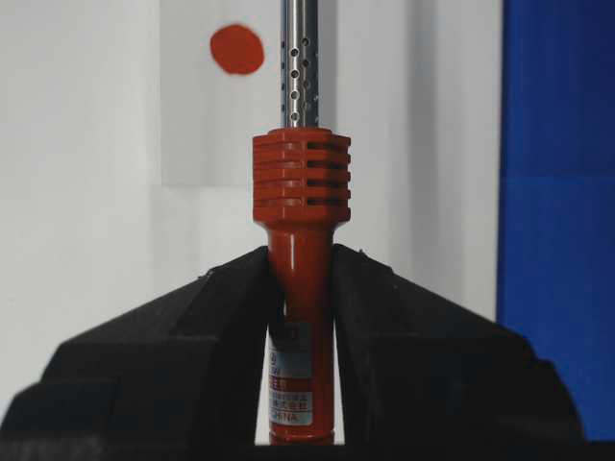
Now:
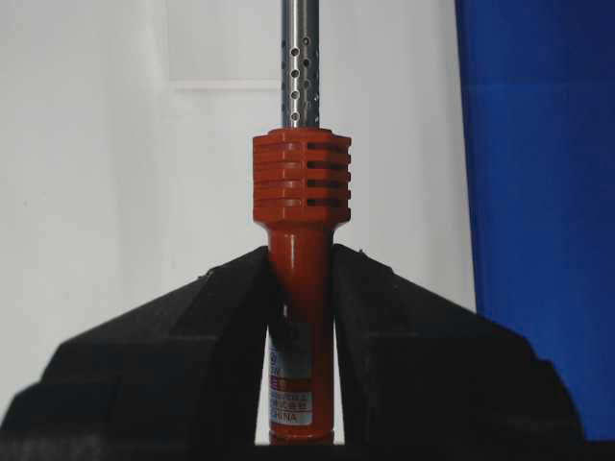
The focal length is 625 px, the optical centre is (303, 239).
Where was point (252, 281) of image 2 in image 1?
on the gripper
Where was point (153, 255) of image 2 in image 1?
hidden
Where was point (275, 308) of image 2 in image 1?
moved
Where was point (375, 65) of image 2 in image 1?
[410, 160]
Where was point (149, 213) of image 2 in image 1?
hidden
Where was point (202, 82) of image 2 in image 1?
[206, 177]
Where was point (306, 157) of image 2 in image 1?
moved
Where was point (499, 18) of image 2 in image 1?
[559, 102]
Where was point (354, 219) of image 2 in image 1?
hidden
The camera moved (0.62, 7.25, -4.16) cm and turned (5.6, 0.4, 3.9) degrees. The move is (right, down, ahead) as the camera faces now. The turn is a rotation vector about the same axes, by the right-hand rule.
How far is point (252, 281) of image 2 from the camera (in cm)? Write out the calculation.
Same point in image 1: it moves with the camera, so can't triangulate
Depth by eye ~ 11.8 cm
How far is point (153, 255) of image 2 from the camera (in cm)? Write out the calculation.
Same point in image 1: hidden, so can't triangulate
Depth by eye ~ 27.8 cm
